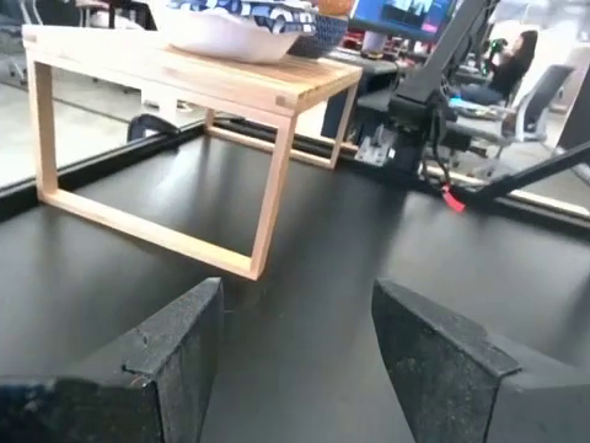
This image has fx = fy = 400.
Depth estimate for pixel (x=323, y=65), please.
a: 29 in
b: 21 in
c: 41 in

b

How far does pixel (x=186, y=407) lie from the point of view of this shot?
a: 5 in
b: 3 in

b

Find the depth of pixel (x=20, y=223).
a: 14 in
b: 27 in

a

